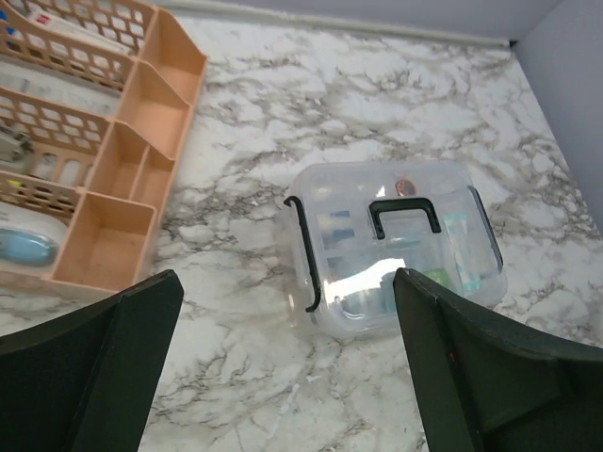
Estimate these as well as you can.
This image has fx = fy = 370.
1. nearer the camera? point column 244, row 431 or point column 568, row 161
point column 244, row 431
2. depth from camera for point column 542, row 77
approximately 79.2 centimetres
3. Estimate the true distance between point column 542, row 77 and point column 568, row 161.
approximately 19.7 centimetres
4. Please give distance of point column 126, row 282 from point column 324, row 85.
approximately 40.7 centimetres
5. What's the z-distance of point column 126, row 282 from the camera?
approximately 38.9 centimetres
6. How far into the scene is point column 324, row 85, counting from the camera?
approximately 58.1 centimetres
